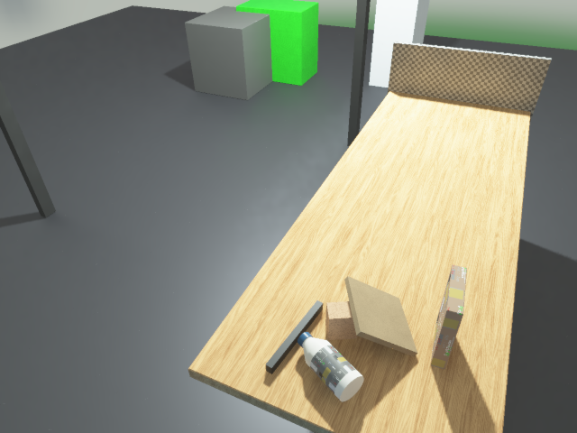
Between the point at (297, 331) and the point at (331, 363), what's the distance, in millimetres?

124

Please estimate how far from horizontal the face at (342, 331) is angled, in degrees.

90

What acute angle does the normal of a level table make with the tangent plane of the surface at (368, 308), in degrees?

57

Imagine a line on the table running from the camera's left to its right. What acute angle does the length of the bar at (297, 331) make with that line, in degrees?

56

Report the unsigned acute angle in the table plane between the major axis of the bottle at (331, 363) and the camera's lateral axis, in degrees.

53

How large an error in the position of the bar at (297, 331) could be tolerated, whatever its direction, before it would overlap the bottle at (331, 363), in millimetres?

12

